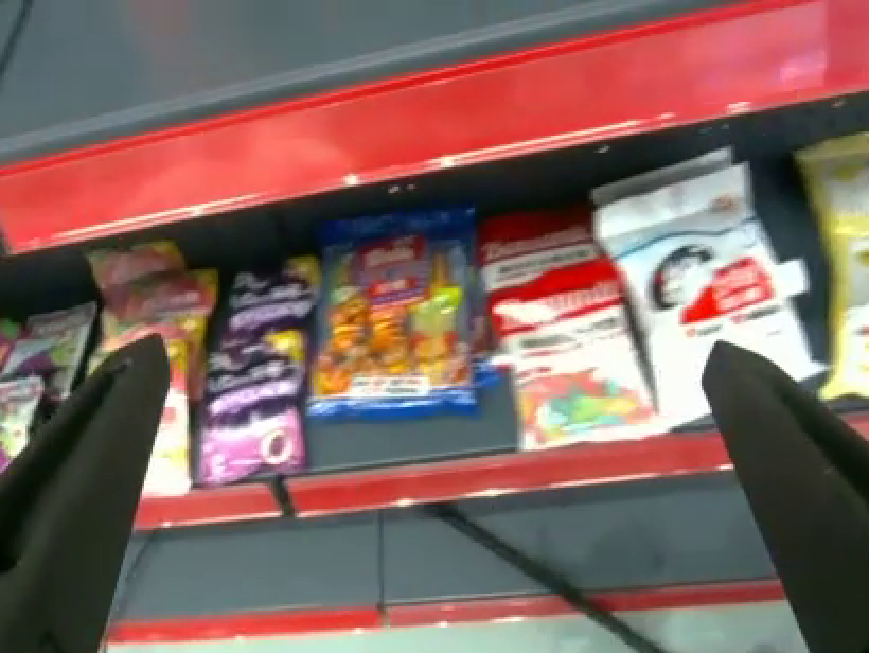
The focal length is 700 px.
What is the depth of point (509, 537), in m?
1.00
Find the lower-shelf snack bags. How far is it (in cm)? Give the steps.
Position in the image: (391, 308)
Edge pixels: (323, 313), (482, 313)
Apparent span = 482 - 323 = 159 px
Physical span ≈ 16.1 cm
Distance from the camera = focal length · physical span / apparent span = 700 · 16.1 / 159 = 70.9 cm
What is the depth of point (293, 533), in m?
1.07
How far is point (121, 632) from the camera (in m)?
1.09
